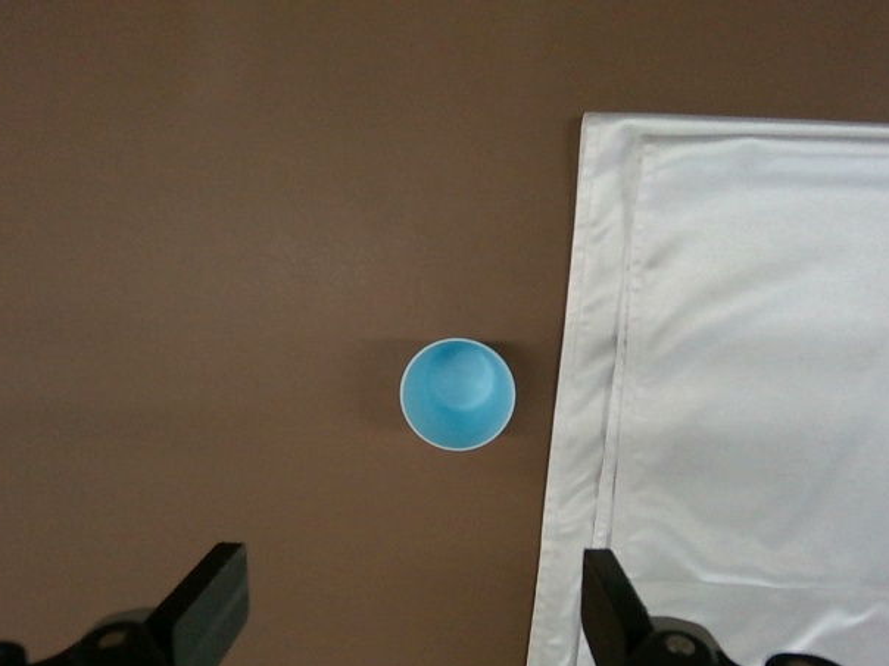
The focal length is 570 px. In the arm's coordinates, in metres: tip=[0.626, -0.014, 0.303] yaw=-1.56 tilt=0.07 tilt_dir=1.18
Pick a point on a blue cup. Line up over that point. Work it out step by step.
Blue cup: pixel (458, 388)
Going straight down, the gripper lands at: (462, 414)
Offset right in the image ≈ -0.004 m
Offset up in the image ≈ 0.019 m
Image right, in the arm's axes = (cos(yaw), sin(yaw)) = (cos(-1.56), sin(-1.56)) = (0.011, -1.000)
Image up, in the arm's axes = (-sin(yaw), cos(yaw)) = (1.000, 0.011)
Move = offset right × image right + offset up × image up = -0.004 × (0.011, -1.000) + 0.019 × (1.000, 0.011) = (0.019, 0.004) m
New position = tip + move = (0.626, -0.014) + (0.019, 0.004) = (0.645, -0.010) m
Distance to move = √(0.019² + 0.004²) = 0.019 m
Already lined up (within 0.02 m)? 0.019 < 0.02, so yes
